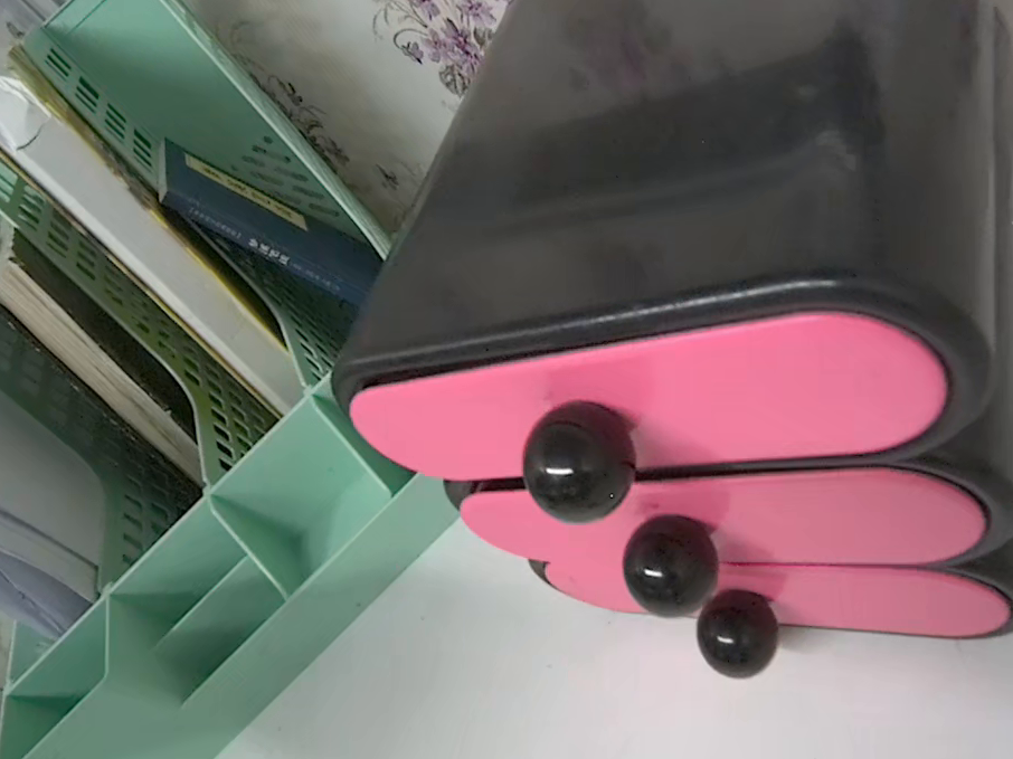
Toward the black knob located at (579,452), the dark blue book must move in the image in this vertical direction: down.
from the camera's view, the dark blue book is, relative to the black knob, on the left.
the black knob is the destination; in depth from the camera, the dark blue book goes closer
